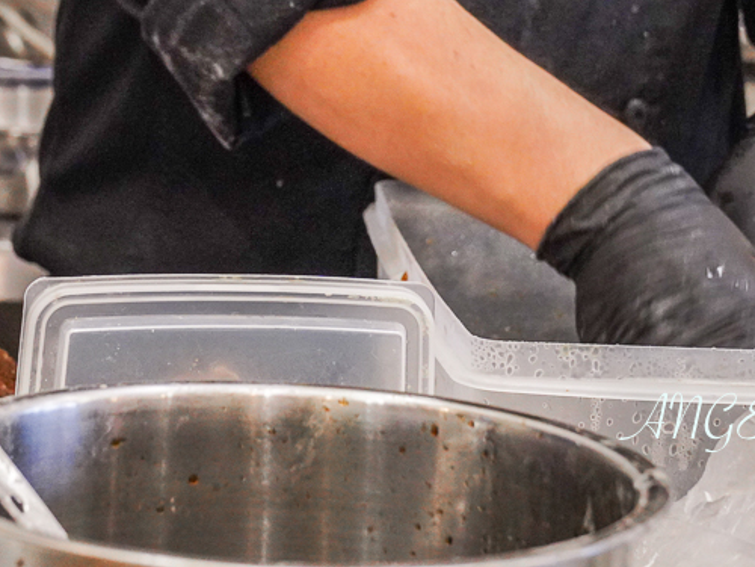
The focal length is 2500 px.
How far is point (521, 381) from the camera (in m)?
1.050
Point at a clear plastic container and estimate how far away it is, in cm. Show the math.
Pixel: (227, 331)
Opposite edges: (24, 331), (431, 331)
Size in pixels = 431 - 24 = 407 px
Real size ~ 17.4 cm
Depth = focal length * real size / size in pixels = 2500 * 17.4 / 407 = 106.9 cm
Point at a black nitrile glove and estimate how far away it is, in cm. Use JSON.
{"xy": [662, 263], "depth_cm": 117.5}
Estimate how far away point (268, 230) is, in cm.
148.1
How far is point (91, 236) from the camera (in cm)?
151.7
